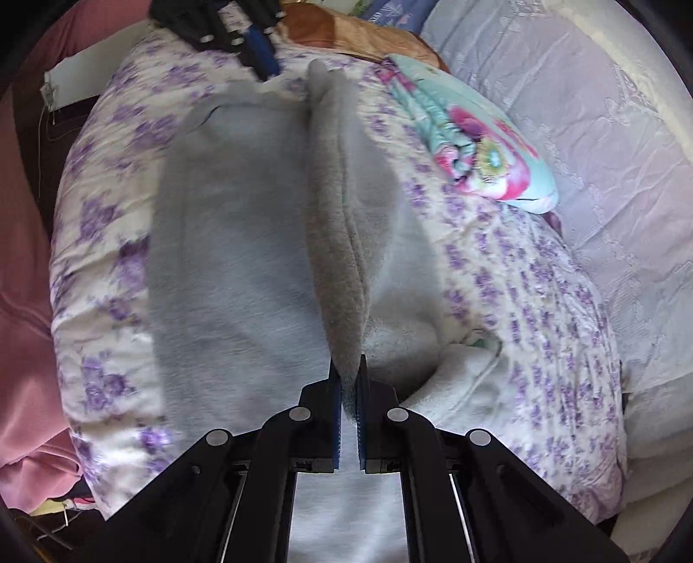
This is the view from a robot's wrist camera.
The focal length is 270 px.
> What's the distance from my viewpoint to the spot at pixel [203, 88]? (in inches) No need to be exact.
About 10 inches.
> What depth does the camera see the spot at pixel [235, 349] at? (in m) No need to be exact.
About 0.19 meters.
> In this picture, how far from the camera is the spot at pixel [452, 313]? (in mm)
About 321 millimeters.
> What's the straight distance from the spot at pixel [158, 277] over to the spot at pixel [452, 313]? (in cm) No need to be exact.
About 32 centimeters.
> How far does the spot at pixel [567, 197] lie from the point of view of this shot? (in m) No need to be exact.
About 0.52 meters.
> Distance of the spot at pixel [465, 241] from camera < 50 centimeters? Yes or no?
Yes.
